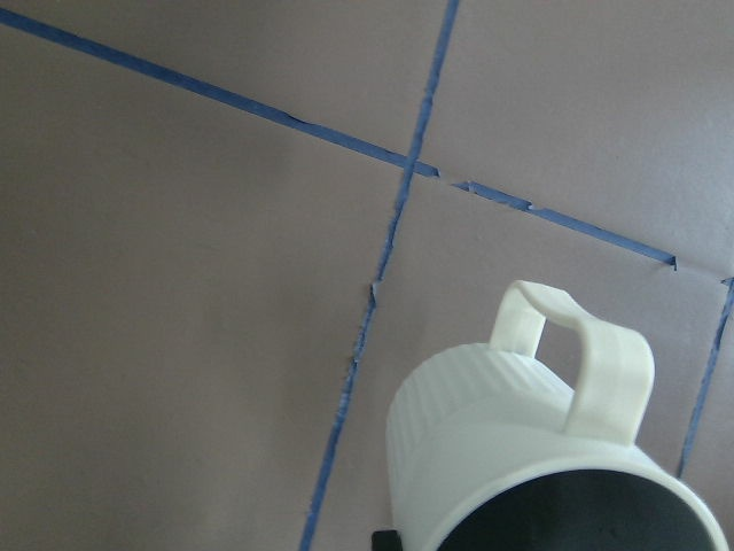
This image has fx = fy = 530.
Query: Tell me if the surface at <467, 447> is farther away than the surface at <383, 270>.
Result: no
Query: distance camera the surface at <267, 276>
Use centimetres. No need to be exact.
Result: 43
Query: Estimate how far from the lens the surface at <84, 270> is. Use centimetres. No need to be exact.
Result: 39
Query: does the surface at <580, 131> sit further than 110 centimetres away from the lens
Result: no
Query: Is the gap between the camera and the surface at <157, 72> smaller than 16 centimetres?
Result: no
